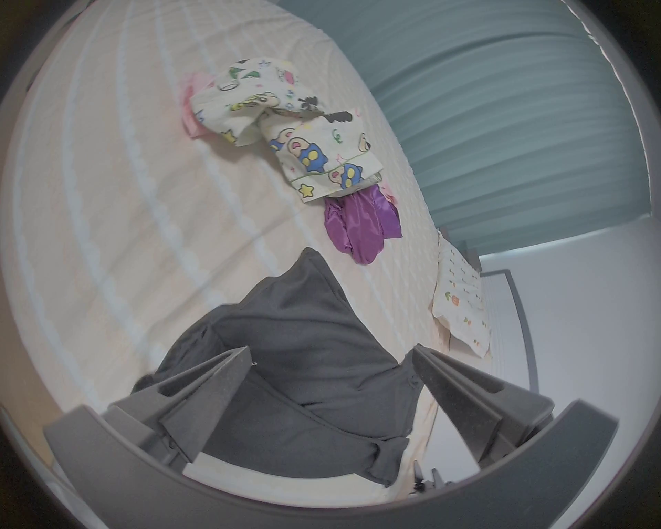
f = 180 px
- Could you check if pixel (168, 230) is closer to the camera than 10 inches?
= yes
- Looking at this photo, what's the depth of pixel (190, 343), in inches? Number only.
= 5
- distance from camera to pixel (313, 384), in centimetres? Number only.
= 21
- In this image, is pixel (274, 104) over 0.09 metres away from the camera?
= yes
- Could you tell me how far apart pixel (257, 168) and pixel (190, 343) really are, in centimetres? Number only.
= 22
